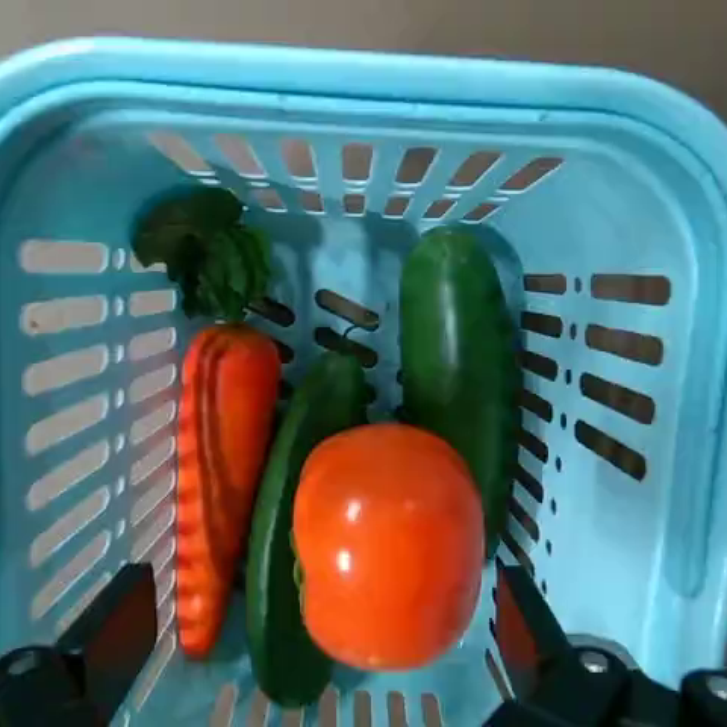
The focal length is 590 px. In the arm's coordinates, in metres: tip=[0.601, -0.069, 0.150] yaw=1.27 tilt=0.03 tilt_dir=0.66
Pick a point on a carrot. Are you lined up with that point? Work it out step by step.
Carrot: pixel (221, 471)
Spot straight below the gripper: (334, 515)
Error right in the picture: about -0.049 m
Error up in the picture: about -0.003 m
Picture right, in the arm's axes = (cos(yaw), sin(yaw)) = (cos(1.27), sin(1.27)) = (0.296, 0.955)
Picture up, in the arm's axes = (-sin(yaw), cos(yaw)) = (-0.955, 0.296)
Move = error right * picture right + error up * picture up = -0.049 * (0.296, 0.955) + (-0.003) * (-0.955, 0.296) = (-0.012, -0.048) m
Target = tip + move = (0.601, -0.069) + (-0.012, -0.048) = (0.589, -0.117) m
Distance to move = sqrt((-0.012)^2 + (-0.048)^2) = 0.049 m
Lined up (within 0.02 m)? 0.049 >= 0.02, so no
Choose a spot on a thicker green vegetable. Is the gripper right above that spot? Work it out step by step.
Thicker green vegetable: pixel (455, 341)
Spot straight below the gripper: (334, 515)
Error right in the picture: about 0.050 m
Error up in the picture: about 0.052 m
Picture right, in the arm's axes = (cos(yaw), sin(yaw)) = (cos(1.27), sin(1.27)) = (0.296, 0.955)
Picture up, in the arm's axes = (-sin(yaw), cos(yaw)) = (-0.955, 0.296)
Move = error right * picture right + error up * picture up = 0.050 * (0.296, 0.955) + 0.052 * (-0.955, 0.296) = (-0.035, 0.063) m
Target = tip + move = (0.601, -0.069) + (-0.035, 0.063) = (0.566, -0.006) m
Distance to move = sqrt((-0.035)^2 + 0.063^2) = 0.072 m
Lined up (within 0.02 m)? 0.072 >= 0.02, so no
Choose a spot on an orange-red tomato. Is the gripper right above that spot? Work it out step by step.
Orange-red tomato: pixel (391, 547)
Spot straight below the gripper: (334, 515)
Error right in the picture: about 0.018 m
Error up in the picture: about -0.009 m
Picture right, in the arm's axes = (cos(yaw), sin(yaw)) = (cos(1.27), sin(1.27)) = (0.296, 0.955)
Picture up, in the arm's axes = (-sin(yaw), cos(yaw)) = (-0.955, 0.296)
Move = error right * picture right + error up * picture up = 0.018 * (0.296, 0.955) + (-0.009) * (-0.955, 0.296) = (0.014, 0.015) m
Target = tip + move = (0.601, -0.069) + (0.014, 0.015) = (0.615, -0.054) m
Distance to move = sqrt(0.014^2 + 0.015^2) = 0.021 m
Lined up (within 0.02 m)? 0.021 >= 0.02, so no
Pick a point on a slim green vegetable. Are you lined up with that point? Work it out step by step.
Slim green vegetable: pixel (282, 582)
Spot straight below the gripper: (334, 515)
Error right in the picture: about -0.025 m
Error up in the picture: about -0.054 m
Picture right, in the arm's axes = (cos(yaw), sin(yaw)) = (cos(1.27), sin(1.27)) = (0.296, 0.955)
Picture up, in the arm's axes = (-sin(yaw), cos(yaw)) = (-0.955, 0.296)
Move = error right * picture right + error up * picture up = -0.025 * (0.296, 0.955) + (-0.054) * (-0.955, 0.296) = (0.044, -0.040) m
Target = tip + move = (0.601, -0.069) + (0.044, -0.040) = (0.645, -0.109) m
Distance to move = sqrt(0.044^2 + (-0.040)^2) = 0.059 m
Lined up (within 0.02 m)? 0.059 >= 0.02, so no
